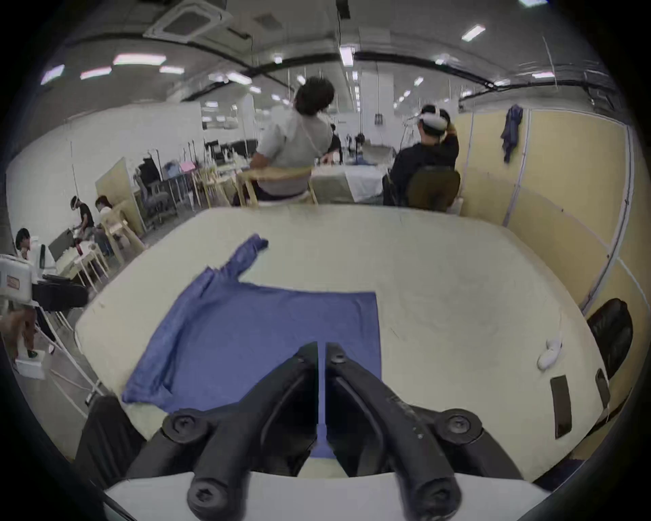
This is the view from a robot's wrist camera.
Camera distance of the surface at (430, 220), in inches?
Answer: 32.9in from the camera.
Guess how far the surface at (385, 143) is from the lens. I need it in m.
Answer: It's roughly 5.209m from the lens.
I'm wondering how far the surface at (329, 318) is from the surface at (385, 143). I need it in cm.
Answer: Estimated: 645.1cm.
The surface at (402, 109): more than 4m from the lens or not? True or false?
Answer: true
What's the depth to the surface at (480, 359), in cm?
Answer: Roughly 27.5cm.
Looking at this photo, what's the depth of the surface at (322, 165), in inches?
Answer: That's 99.3in.
